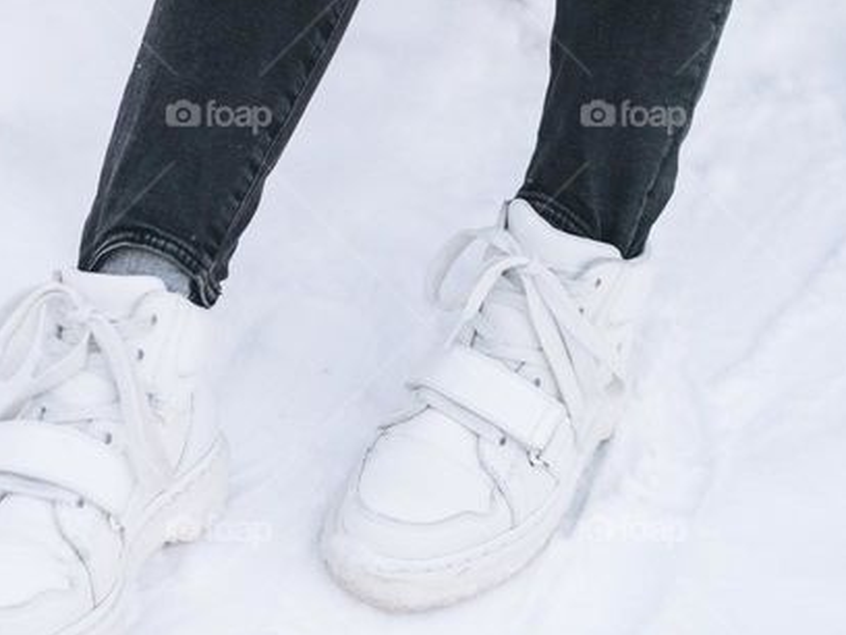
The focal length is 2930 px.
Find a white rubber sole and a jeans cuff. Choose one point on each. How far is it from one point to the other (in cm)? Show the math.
White rubber sole: pixel (90, 629), depth ≈ 177.5 cm
Jeans cuff: pixel (162, 250), depth ≈ 184.1 cm
Gap in the image plane ≈ 23.2 cm
Depth gap = 184.1 - 177.5 = 6.6 cm
Straight-line distance = √(gap in the image plane² + depth gap²) = √(23.2² + 6.6²) = 24.1 cm
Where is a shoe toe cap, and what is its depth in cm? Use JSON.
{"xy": [1, 590], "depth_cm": 175.3}
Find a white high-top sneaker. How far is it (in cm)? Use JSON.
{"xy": [73, 486], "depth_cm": 179.6}
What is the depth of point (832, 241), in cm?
215.3
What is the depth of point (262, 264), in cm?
212.0
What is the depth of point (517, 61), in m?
2.291
